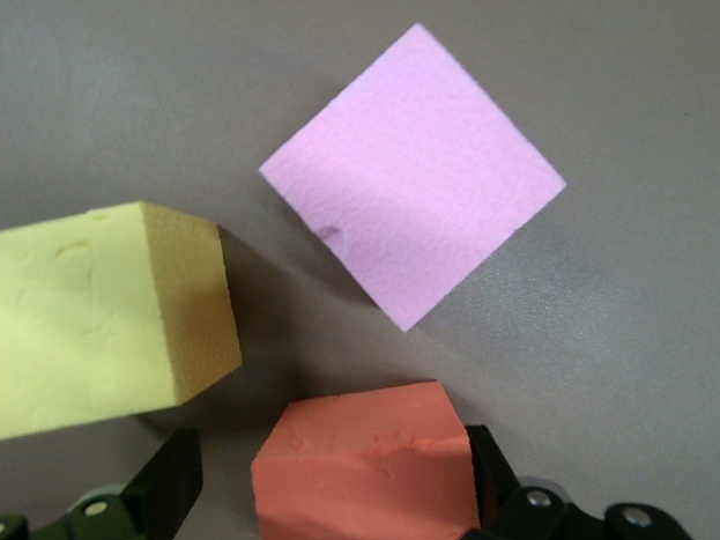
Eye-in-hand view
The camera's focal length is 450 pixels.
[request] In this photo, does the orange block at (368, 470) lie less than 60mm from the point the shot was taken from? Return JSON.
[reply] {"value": false}
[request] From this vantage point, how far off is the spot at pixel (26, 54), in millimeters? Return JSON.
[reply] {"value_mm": 186}
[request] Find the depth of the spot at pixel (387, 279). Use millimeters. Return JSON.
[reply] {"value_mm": 121}
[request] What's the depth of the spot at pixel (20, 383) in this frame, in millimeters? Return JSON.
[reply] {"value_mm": 127}
